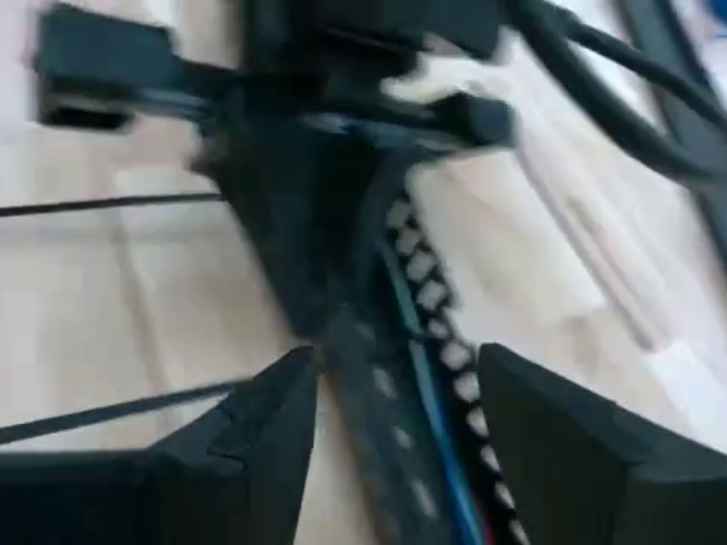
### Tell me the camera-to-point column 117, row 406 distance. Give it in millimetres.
approx. 193 mm

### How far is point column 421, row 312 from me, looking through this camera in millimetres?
approx. 214 mm

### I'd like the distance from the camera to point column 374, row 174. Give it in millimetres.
approx. 187 mm

